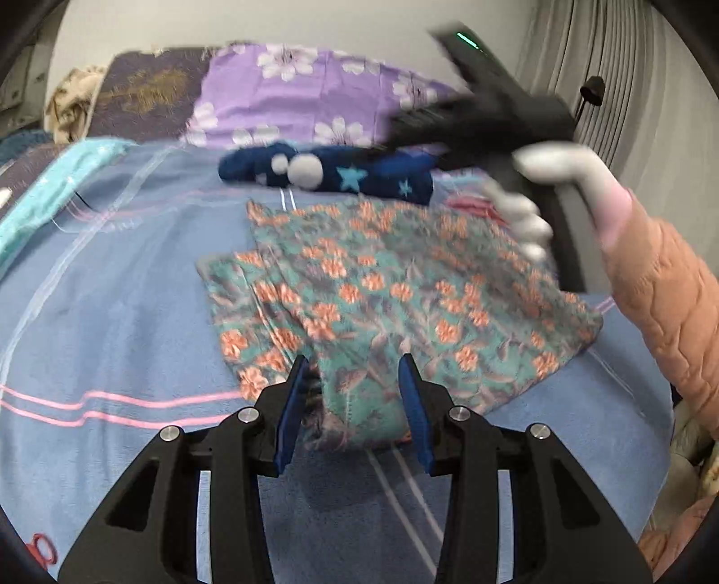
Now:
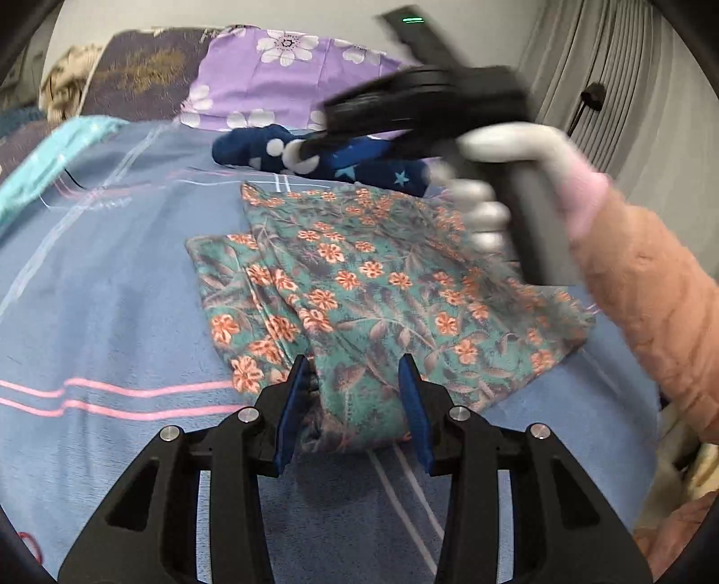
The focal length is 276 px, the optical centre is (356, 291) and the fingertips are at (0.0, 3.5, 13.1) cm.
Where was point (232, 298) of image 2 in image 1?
[240, 315]
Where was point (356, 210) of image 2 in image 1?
[359, 223]
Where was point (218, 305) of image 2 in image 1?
[227, 321]
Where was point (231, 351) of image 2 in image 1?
[239, 364]
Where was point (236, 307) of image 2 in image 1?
[244, 323]
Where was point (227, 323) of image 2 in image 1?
[236, 339]
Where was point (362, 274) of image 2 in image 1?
[364, 287]
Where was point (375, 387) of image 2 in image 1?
[376, 390]
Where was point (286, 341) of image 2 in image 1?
[290, 350]
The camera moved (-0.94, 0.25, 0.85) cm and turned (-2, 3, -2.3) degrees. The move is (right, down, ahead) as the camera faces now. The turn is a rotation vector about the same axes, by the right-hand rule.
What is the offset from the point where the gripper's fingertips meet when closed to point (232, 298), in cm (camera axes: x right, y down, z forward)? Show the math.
In image 1: (240, 315)
Lens distortion: too large to triangulate
Depth ≈ 16.0 cm
Right of the camera ≈ -7.7 cm
Down from the camera ≈ 0.4 cm
From the fingertips = (right, down, depth) - fingertips = (-7.7, 0.4, 16.0) - (0.0, 3.5, 13.1) = (-7.7, -3.1, 2.9) cm
Is that point where the fingertips would close? no
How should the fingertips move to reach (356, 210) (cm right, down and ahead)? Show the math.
In image 1: (359, 223)
Lens distortion: small
Corrected for the turn = (359, 223) rotated by (2, -3, 2.3) degrees = (347, 213)
Parallax in x = 347 - 356 = -9 px, too small to triangulate
Depth ≈ 29.3 cm
Right of the camera ≈ 0.1 cm
Down from the camera ≈ -8.9 cm
From the fingertips = (right, down, depth) - fingertips = (0.1, -8.9, 29.3) - (0.0, 3.5, 13.1) = (0.1, -12.4, 16.2) cm
Is that point where the fingertips would close? no
